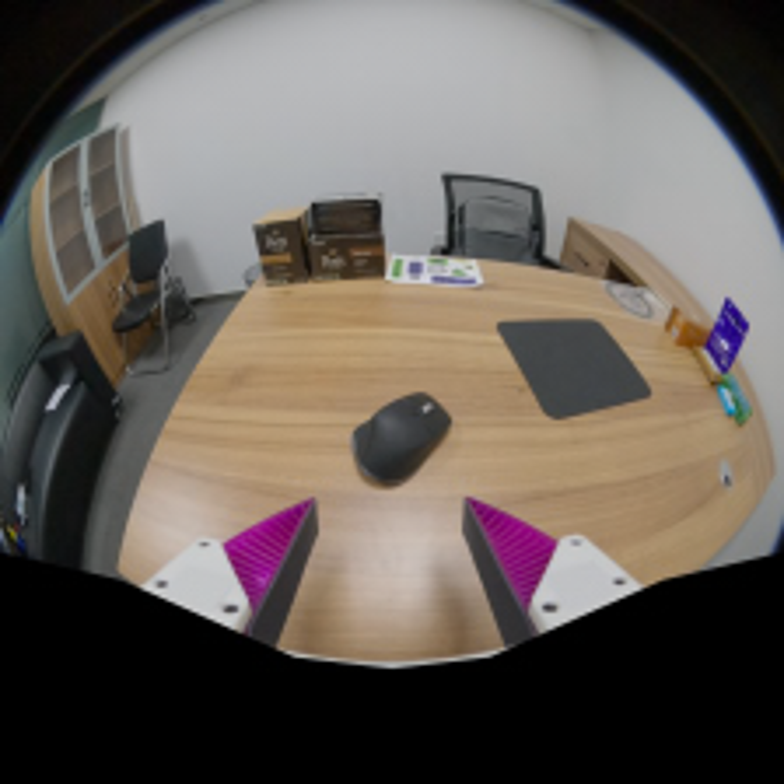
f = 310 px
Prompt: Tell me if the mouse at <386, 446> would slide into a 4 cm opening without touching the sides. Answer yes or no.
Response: no

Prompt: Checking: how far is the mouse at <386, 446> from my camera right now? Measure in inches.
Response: ~11.6 in

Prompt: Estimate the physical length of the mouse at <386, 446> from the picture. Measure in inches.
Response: ~4.3 in

